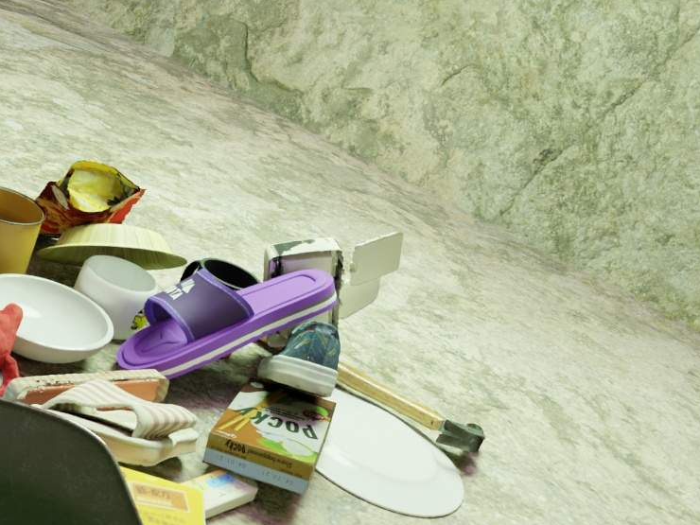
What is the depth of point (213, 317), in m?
0.919
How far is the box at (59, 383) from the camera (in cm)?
82.3
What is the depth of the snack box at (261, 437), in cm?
89.0
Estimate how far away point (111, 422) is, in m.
0.701
